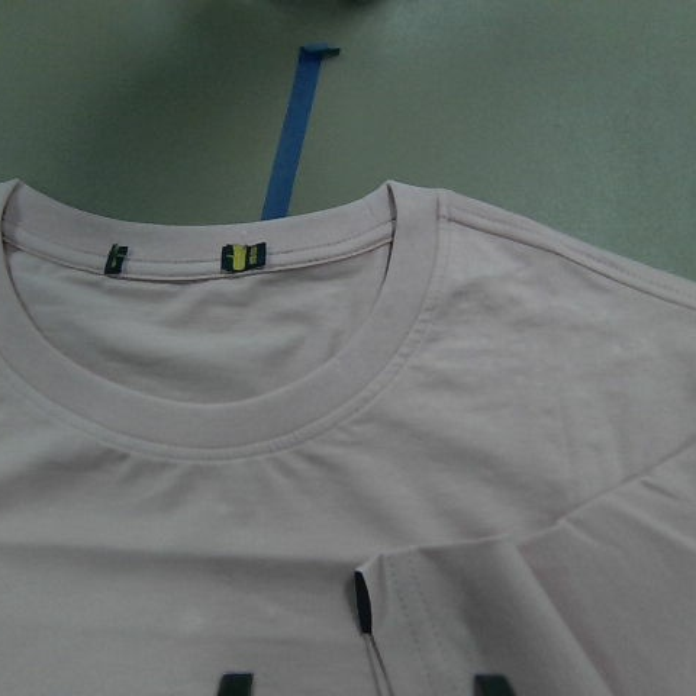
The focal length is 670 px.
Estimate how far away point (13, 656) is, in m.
0.212
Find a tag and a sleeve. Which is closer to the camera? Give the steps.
Tag: at (238, 257), depth ≈ 25.5 cm
Sleeve: at (638, 595), depth ≈ 20.5 cm
Comparison: 20.5 < 25.5
Closer to the camera: sleeve
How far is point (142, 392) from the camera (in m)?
0.241
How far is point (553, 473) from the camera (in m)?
0.220
